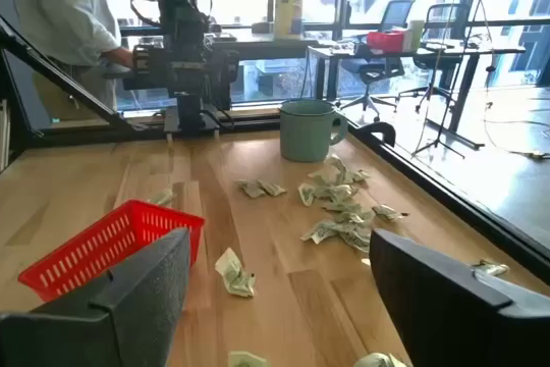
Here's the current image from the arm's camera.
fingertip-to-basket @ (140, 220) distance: 34.5 centimetres
